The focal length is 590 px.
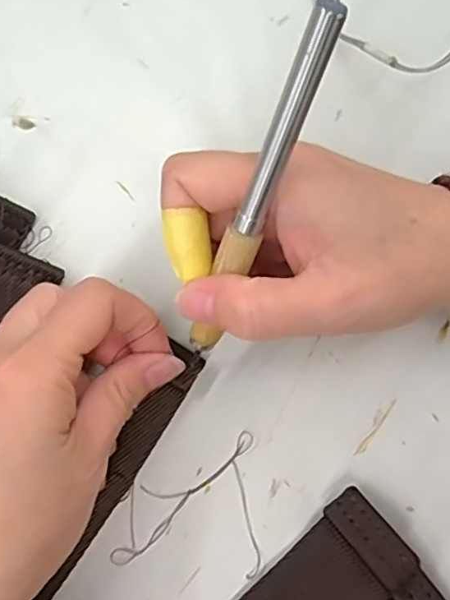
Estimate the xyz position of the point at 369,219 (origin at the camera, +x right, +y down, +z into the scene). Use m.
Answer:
(0.046, -0.026, 0.187)

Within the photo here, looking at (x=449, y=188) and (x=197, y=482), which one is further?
(x=197, y=482)

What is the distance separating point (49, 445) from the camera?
0.626ft

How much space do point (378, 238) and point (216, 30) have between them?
0.486ft

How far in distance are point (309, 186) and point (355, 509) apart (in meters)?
0.123

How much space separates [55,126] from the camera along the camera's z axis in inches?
10.68

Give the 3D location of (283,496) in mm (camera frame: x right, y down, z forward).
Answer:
(24, 78, 240)

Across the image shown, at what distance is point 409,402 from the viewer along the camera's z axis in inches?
9.60

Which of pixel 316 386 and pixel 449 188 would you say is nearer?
pixel 449 188

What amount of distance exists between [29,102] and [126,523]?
0.190 meters

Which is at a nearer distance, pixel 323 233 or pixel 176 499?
pixel 323 233

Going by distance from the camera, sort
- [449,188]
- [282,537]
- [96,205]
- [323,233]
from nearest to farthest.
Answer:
1. [323,233]
2. [449,188]
3. [282,537]
4. [96,205]

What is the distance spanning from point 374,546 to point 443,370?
0.245ft

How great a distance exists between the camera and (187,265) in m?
0.200

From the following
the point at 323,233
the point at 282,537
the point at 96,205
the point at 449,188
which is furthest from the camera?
the point at 96,205

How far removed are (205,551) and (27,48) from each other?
23.8 centimetres

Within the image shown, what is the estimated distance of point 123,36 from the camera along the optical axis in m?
0.276

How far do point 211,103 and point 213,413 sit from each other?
0.139 m

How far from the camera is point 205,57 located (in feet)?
0.893

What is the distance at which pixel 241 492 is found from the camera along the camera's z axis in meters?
0.242

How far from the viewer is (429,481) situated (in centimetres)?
23.8

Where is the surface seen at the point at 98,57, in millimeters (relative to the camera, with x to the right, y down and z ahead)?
(-59, -114, 275)

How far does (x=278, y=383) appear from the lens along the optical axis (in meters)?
0.248
